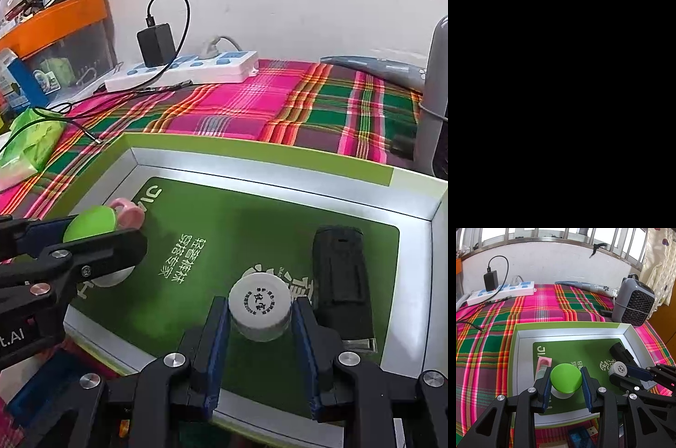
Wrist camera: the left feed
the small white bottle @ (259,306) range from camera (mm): 113
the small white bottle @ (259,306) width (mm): 25
